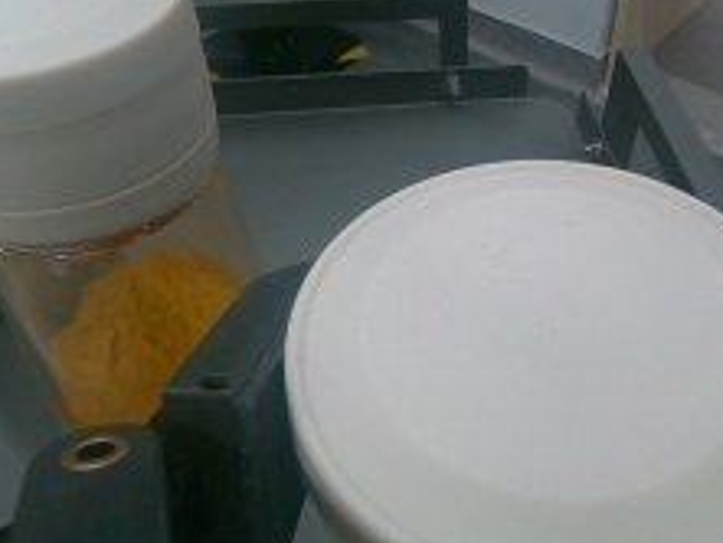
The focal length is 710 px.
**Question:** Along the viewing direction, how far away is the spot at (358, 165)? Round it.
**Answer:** 35 cm.

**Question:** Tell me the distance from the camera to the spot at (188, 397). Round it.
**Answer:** 7 cm.

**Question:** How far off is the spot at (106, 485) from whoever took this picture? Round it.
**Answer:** 7 cm.

